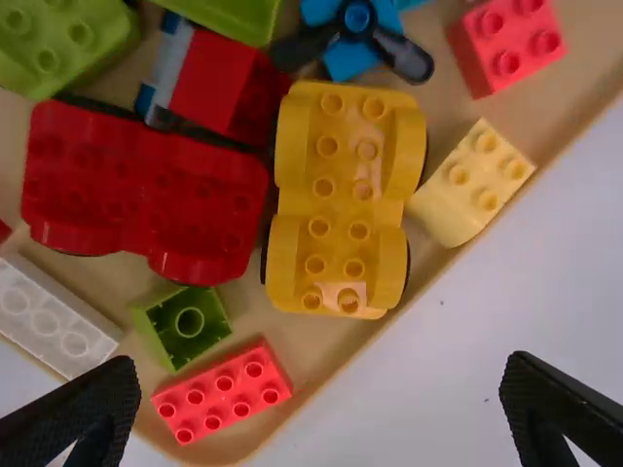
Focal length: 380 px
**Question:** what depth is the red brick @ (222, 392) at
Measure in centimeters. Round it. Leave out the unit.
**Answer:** 18

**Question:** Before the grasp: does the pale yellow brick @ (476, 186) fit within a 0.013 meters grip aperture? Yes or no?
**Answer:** No.

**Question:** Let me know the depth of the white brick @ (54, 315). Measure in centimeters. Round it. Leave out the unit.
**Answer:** 17

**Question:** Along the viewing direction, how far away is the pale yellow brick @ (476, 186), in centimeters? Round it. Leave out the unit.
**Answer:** 15

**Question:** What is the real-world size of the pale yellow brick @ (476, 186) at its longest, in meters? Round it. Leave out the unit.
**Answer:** 0.05

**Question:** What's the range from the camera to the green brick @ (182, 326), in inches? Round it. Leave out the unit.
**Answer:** 7

